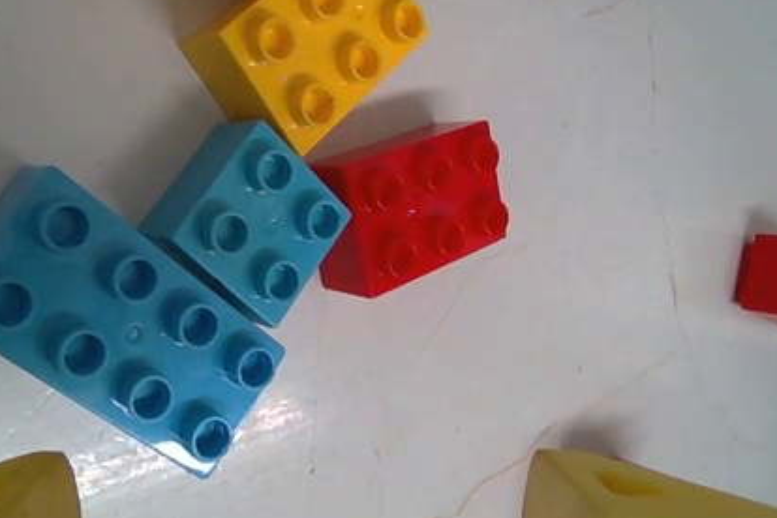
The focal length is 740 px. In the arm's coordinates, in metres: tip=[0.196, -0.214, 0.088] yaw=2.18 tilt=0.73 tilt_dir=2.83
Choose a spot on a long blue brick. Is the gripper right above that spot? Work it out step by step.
Long blue brick: pixel (109, 318)
Spot straight below the gripper: (138, 398)
Error right in the image ≈ -0.004 m
Error up in the image ≈ 0.015 m
Image right, in the arm's axes = (cos(yaw), sin(yaw)) = (cos(2.18), sin(2.18)) = (-0.572, 0.820)
Image up, in the arm's axes = (-sin(yaw), cos(yaw)) = (-0.820, -0.572)
Move = error right × image right + error up × image up = -0.004 × (-0.572, 0.820) + 0.015 × (-0.820, -0.572) = (-0.010, -0.012) m
New position = tip + move = (0.196, -0.214) + (-0.010, -0.012) = (0.186, -0.226) m
Length of the move = √((-0.010)² + (-0.012)²) = 0.016 m
Lined up (within 0.02 m)? 0.016 < 0.02, so yes
